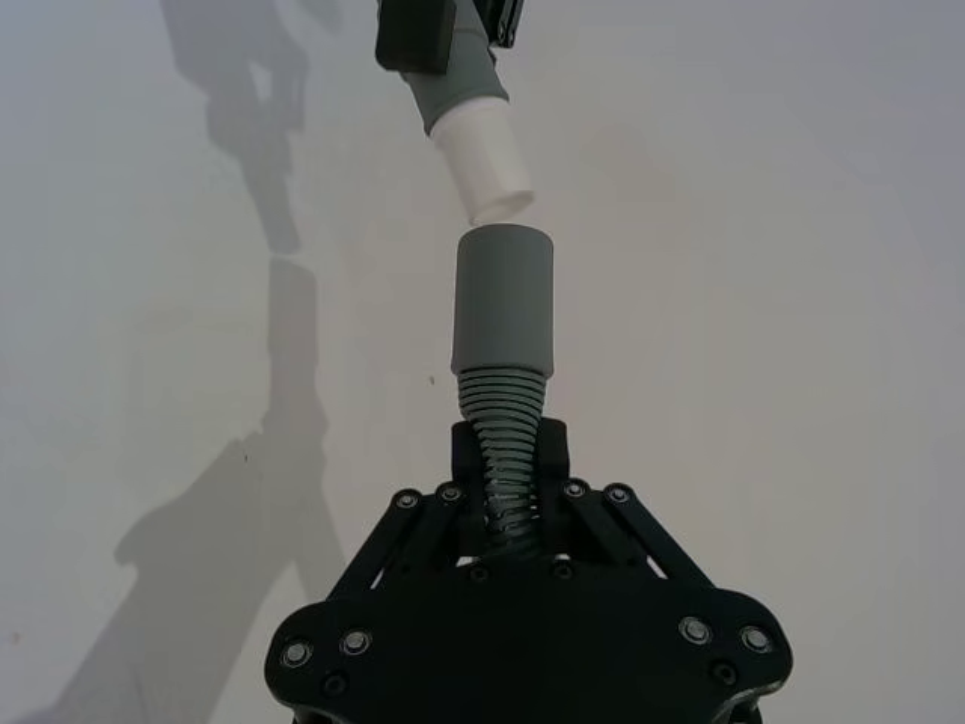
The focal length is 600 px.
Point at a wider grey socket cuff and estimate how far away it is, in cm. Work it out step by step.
Position in the image: (505, 302)
Edge pixels: (502, 225), (502, 365)
Size in pixels = 365 − 225 = 140 px
Physical size ≈ 4.0 cm
Depth = focal length × physical size / size in pixels = 600 × 4.0 / 140 = 17.1 cm
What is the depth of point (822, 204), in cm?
45.5
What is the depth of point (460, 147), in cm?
17.7
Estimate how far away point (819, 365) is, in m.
0.442
